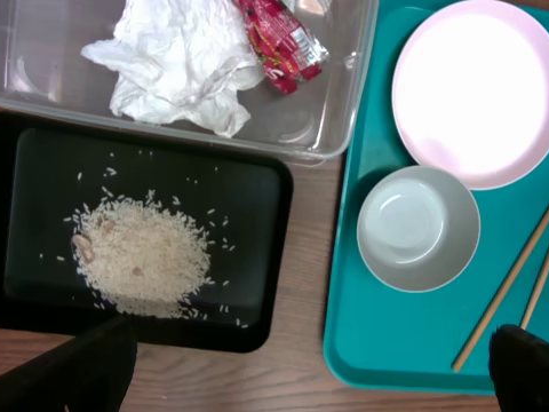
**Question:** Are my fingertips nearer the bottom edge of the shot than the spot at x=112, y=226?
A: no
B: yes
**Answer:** B

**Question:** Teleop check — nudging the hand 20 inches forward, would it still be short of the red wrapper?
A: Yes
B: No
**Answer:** B

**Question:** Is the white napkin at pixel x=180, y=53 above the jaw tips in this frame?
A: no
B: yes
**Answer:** B

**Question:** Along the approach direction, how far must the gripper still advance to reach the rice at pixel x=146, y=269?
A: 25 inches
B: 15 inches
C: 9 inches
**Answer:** C

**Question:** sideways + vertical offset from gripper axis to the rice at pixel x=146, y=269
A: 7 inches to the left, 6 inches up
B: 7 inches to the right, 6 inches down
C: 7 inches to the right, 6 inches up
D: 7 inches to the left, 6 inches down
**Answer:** D

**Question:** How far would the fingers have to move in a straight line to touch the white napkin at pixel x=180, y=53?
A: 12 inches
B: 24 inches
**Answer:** A

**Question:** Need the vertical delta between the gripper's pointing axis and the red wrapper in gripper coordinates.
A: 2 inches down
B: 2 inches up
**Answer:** B

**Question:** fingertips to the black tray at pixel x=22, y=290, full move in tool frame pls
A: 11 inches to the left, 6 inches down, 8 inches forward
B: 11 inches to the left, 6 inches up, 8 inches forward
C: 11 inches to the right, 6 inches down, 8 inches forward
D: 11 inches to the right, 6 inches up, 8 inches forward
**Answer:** A

